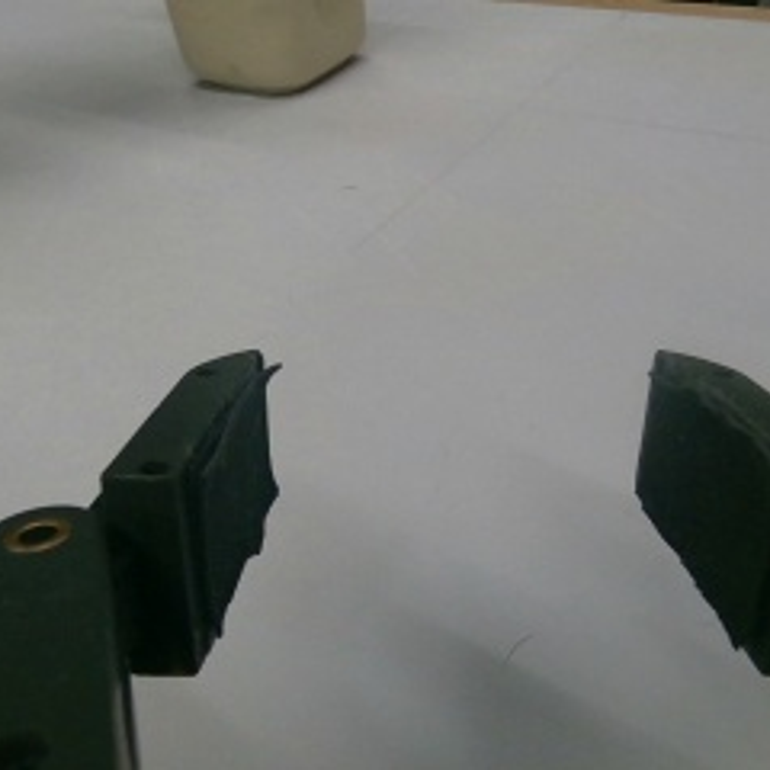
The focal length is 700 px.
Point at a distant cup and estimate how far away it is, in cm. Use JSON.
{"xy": [267, 40], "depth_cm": 32.4}
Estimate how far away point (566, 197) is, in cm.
25.0
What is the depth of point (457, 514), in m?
0.15
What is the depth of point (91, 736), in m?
0.05
